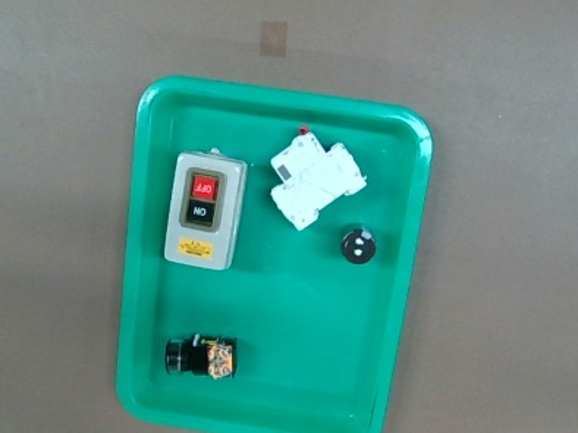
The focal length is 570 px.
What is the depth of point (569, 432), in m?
0.56
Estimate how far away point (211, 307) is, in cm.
56.5
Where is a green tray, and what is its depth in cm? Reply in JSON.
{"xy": [150, 351], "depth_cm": 57.1}
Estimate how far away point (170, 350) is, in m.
0.55
